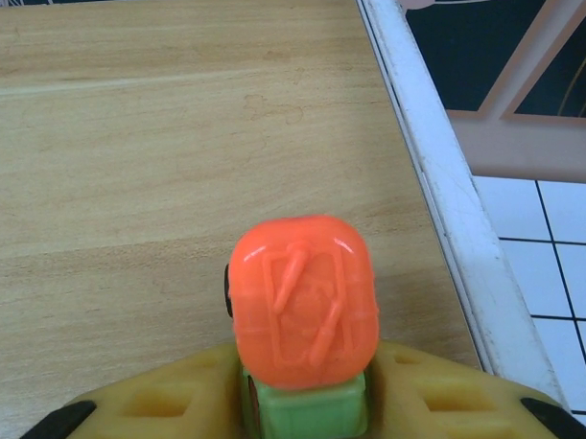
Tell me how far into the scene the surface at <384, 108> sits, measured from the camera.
~5.6 in
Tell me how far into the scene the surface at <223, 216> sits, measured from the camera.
~4.7 in
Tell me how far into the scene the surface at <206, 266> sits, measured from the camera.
~4.4 in
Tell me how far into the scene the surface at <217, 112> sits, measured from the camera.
~5.5 in
